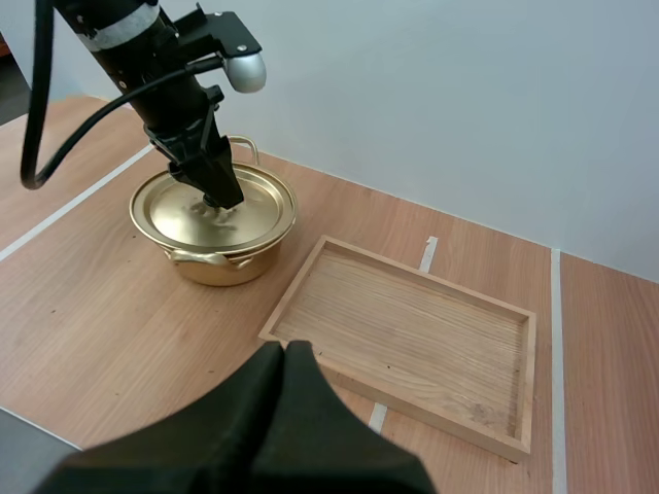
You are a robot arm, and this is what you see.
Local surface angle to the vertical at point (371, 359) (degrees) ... 90
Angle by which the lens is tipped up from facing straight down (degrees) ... 44
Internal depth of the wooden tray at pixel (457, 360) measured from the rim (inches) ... 0.6
